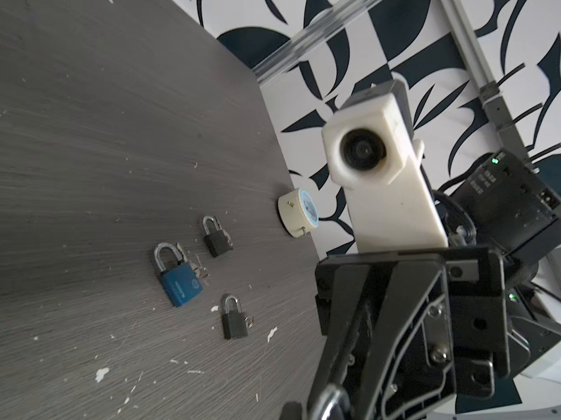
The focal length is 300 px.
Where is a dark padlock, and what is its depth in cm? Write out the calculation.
Pixel: (218, 239)
Endpoints: (205, 216), (224, 253)
Span in pixels = √((224 - 205)² + (253 - 216)²) = 42 px
Real span ≈ 5.5 cm
Distance = focal length · real span / span in pixels = 300 · 5.5 / 42 = 39.3 cm
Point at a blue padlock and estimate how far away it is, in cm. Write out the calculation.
Pixel: (179, 280)
Endpoints: (158, 244), (190, 299)
Span in pixels = √((190 - 158)² + (299 - 244)²) = 64 px
Real span ≈ 6.5 cm
Distance = focal length · real span / span in pixels = 300 · 6.5 / 64 = 30.5 cm
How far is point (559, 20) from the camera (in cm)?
57.3
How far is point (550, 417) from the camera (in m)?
0.346
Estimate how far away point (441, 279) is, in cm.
14.0
